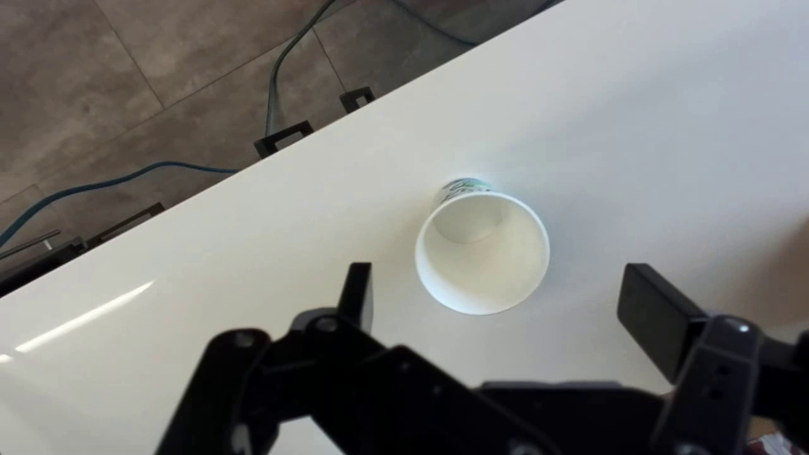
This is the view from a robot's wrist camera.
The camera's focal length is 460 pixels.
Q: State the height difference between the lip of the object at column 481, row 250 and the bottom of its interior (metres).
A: 0.11 m
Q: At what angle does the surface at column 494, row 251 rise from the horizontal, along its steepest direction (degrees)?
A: 85°
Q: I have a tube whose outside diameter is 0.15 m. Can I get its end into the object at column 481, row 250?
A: no
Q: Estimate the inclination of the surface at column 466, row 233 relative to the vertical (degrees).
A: 86°
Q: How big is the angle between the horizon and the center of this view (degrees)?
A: 71°
